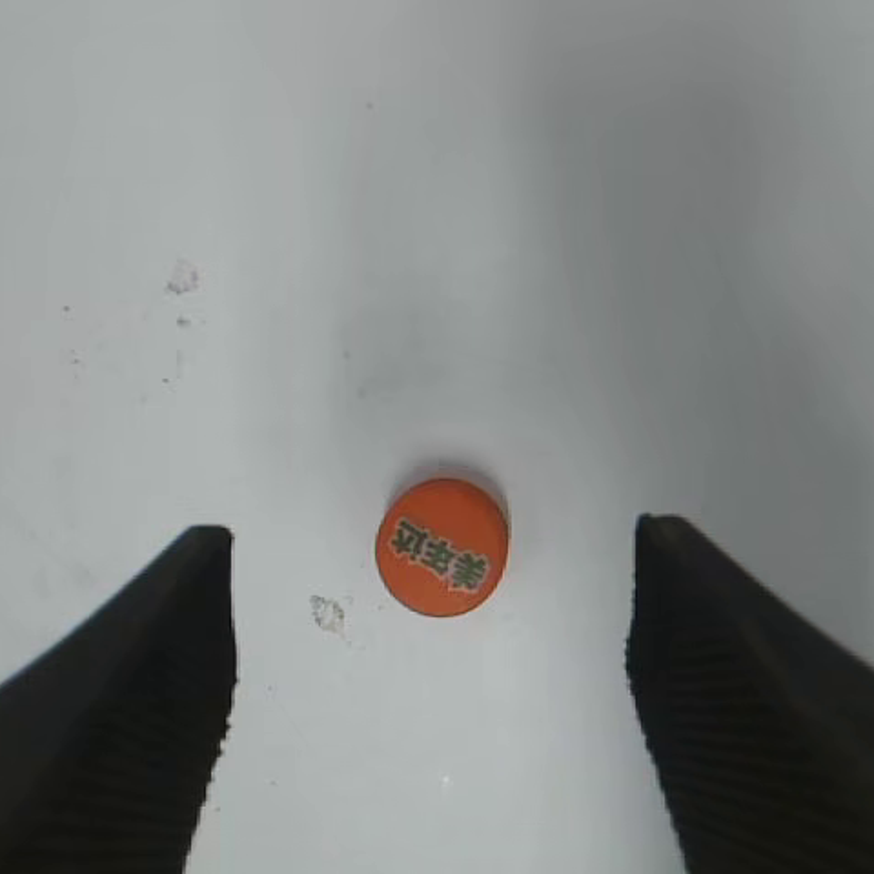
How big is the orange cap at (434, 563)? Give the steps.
Actual size ≈ 2.9 cm
Endpoints: (412, 609), (473, 486)
Apparent size = √((473 - 412)² + (609 - 486)²) = 137 px
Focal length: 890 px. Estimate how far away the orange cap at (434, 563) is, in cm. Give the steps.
Depth = focal length × actual size / apparent size = 890 × 2.9 / 137 = 18.8 cm
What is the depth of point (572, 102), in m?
0.189
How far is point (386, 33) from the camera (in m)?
0.193
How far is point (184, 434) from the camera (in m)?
0.206
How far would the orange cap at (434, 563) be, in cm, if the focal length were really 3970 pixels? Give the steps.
Depth = focal length × actual size / apparent size = 3970 × 2.9 / 137 = 84.0 cm
